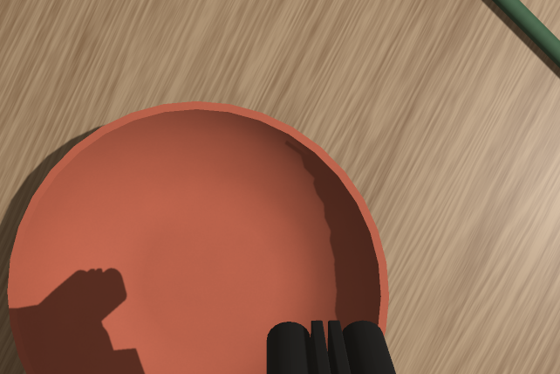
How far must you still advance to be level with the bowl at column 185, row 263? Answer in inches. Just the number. 5.0
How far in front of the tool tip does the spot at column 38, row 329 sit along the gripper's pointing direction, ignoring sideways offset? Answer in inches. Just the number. 3.9
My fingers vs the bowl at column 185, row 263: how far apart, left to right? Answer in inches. left by 1.9
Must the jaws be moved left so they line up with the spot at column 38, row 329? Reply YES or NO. YES
